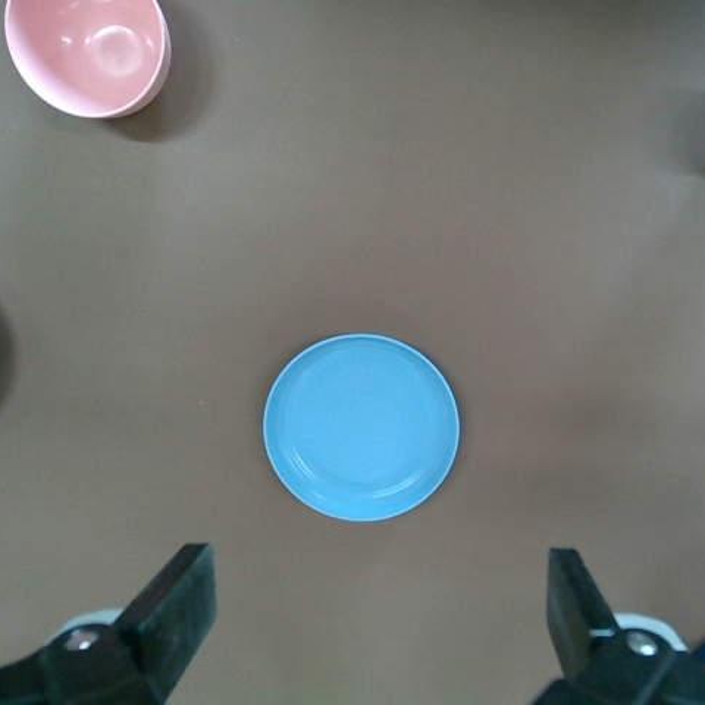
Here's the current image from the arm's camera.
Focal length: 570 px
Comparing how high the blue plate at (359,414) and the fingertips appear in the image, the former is higher.
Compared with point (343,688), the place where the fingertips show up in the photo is higher.
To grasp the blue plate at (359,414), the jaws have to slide left.
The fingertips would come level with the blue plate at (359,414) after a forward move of 16.9 inches.
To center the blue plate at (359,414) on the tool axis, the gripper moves 2.1 inches to the left and 2.1 inches down.
